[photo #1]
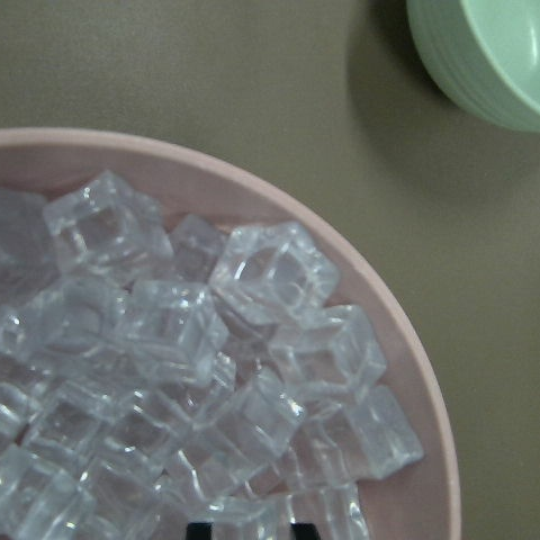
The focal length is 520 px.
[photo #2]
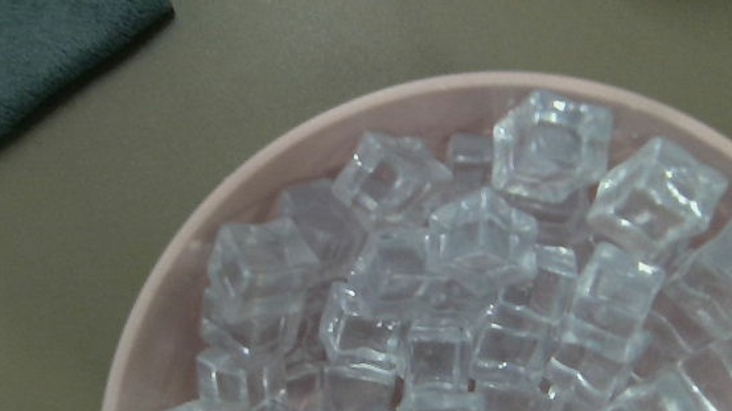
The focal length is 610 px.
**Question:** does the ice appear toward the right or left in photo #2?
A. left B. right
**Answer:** B

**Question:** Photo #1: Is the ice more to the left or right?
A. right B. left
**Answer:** B

